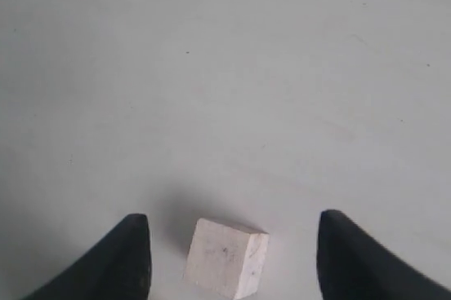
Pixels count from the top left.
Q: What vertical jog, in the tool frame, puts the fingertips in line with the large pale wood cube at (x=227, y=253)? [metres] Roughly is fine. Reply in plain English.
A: The vertical component of the large pale wood cube at (x=227, y=253)'s offset from the gripper axis, in the wrist image, is 0.09 m down.
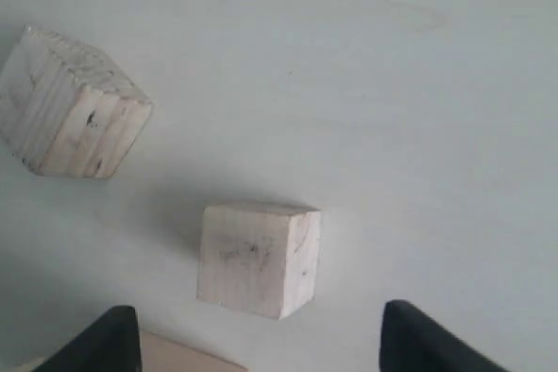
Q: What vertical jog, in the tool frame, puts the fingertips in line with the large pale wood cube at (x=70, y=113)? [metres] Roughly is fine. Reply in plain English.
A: The vertical component of the large pale wood cube at (x=70, y=113)'s offset from the gripper axis, in the wrist image, is 0.04 m up.
